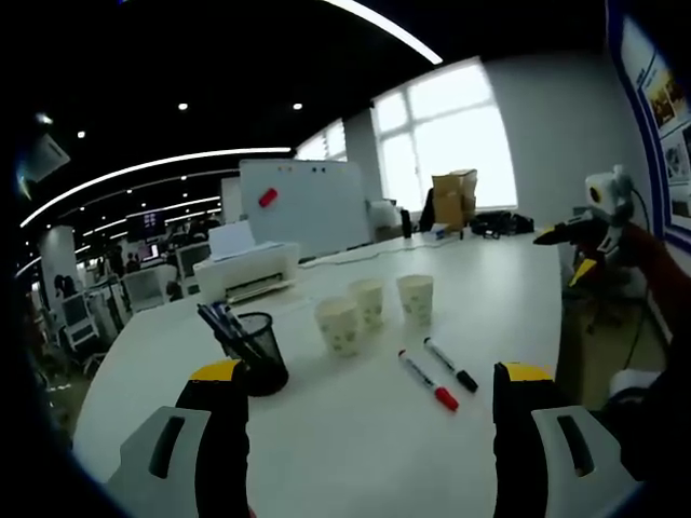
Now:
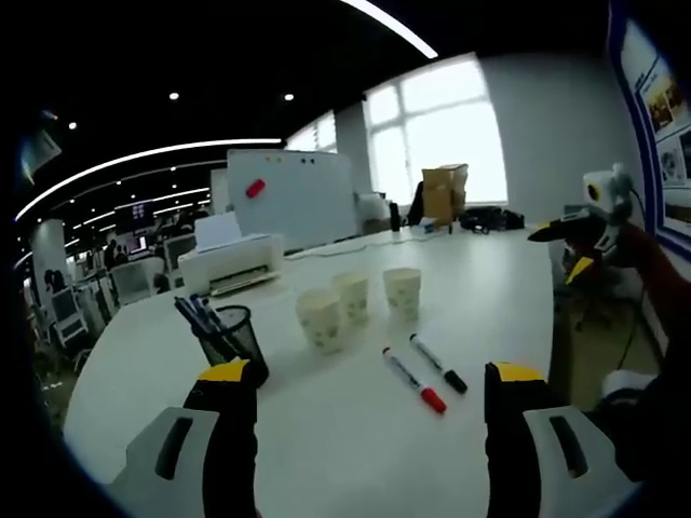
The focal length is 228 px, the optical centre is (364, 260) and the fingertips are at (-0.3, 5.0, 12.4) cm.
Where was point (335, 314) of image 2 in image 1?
[352, 319]
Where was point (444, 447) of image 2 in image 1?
[456, 443]
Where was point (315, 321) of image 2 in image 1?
[333, 326]
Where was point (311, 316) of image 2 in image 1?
[329, 322]
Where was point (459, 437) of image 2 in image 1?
[469, 437]
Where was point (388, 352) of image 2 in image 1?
[403, 354]
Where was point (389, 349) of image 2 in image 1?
[404, 351]
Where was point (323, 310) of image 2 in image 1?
[340, 315]
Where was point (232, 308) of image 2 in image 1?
[253, 314]
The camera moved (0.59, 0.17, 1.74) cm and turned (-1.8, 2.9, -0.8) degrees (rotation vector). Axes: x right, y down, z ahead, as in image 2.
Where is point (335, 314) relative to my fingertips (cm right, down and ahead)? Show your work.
Same point in image 1: (352, 319)
Lens distortion: small
Without the rotation = (352, 319) rotated by (1.8, -2.9, 0.8) degrees = (340, 311)
Disparity in x = 340 − 335 = 5 px, too small to triangulate
Depth by eye ≈ 31.9 cm
Right of the camera ≈ -4.2 cm
Down from the camera ≈ 7.8 cm
Offset = (right, down, depth) − fingertips = (-4.2, 7.8, 31.9) − (-0.3, 5.0, 12.4) = (-3.9, 2.8, 19.5) cm
If I closed now, would that point be between the fingertips? no
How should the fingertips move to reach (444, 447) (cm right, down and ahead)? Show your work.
Same point in image 1: (456, 443)
Lens distortion: large, but it has little effect on this depth
Without the rotation = (456, 443) rotated by (1.8, -2.9, 0.8) degrees = (438, 429)
Disparity in y = 429 − 447 = -18 px
Pixels from centre = 429 − 260 = 169 px
Depth = (focal length × move down − pixels from centre × move ahead) / disparity = (228 × 0.17 − 169 × 1.74) / (-18) = (38.76 − 294.06) / (-18) = -255.3 / (-18) = 14.2 cm
Right of the camera ≈ 7.1 cm
Down from the camera ≈ 16.7 cm
Offset = (right, down, depth) − fingertips = (7.1, 16.7, 14.2) − (-0.3, 5.0, 12.4) = (7.4, 11.7, 1.8) cm
If I closed now, would that point be between the fingertips? no
